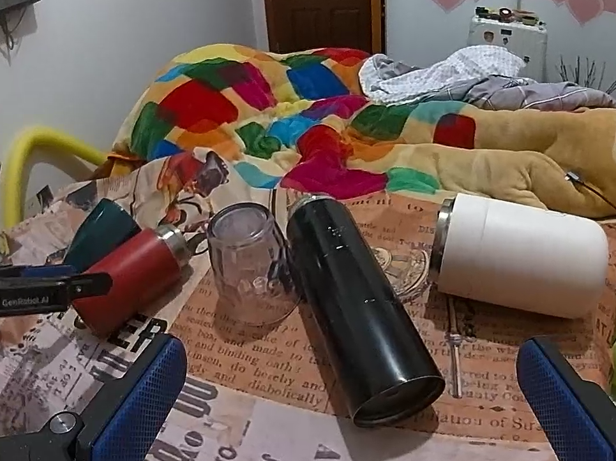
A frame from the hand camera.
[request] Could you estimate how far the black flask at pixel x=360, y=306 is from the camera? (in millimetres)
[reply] 257mm.
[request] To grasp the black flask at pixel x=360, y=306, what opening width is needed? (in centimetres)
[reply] 5.7cm.
